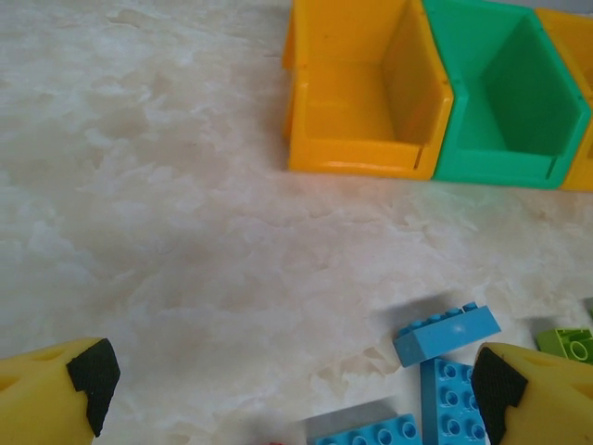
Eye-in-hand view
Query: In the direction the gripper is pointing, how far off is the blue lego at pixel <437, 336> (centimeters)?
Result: 11.1cm.
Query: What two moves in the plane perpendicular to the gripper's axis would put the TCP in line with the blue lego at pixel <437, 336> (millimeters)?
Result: 94mm right, 95mm down.
